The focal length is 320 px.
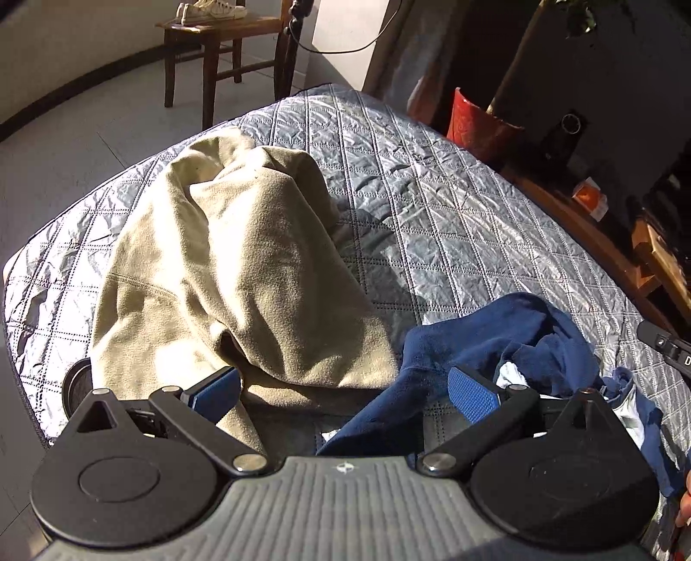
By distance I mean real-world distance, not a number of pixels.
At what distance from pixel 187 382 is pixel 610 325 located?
524 millimetres

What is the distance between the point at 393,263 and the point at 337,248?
0.058 m

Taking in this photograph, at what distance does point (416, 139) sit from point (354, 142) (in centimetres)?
11.1

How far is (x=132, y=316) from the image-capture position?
223mm

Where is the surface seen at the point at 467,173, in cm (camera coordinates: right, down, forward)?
(19.1, -18.5, 44.6)

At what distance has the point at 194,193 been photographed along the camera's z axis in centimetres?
25.1

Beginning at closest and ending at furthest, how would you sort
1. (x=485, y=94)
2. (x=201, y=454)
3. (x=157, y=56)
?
(x=201, y=454)
(x=485, y=94)
(x=157, y=56)

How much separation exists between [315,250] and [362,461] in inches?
7.91

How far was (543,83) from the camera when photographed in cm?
70.9

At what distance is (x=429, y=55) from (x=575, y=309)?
860 mm

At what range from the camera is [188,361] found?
212 millimetres

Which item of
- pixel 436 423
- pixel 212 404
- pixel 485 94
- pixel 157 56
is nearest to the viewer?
pixel 212 404

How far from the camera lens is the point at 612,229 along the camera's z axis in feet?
2.645

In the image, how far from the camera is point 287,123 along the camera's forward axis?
423 millimetres

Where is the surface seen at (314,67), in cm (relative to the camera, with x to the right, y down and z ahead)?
(-10.6, -83.6, 97.3)

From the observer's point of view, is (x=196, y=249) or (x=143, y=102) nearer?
(x=196, y=249)

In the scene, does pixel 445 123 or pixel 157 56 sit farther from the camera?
pixel 157 56

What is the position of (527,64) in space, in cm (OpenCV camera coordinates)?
(54.2, -67.6, 64.8)

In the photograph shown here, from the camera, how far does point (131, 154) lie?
35.27 inches

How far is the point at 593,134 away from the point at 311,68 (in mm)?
1028

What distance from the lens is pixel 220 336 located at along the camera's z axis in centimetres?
19.6

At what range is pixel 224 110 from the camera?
111.8 centimetres

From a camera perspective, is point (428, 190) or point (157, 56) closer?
point (428, 190)
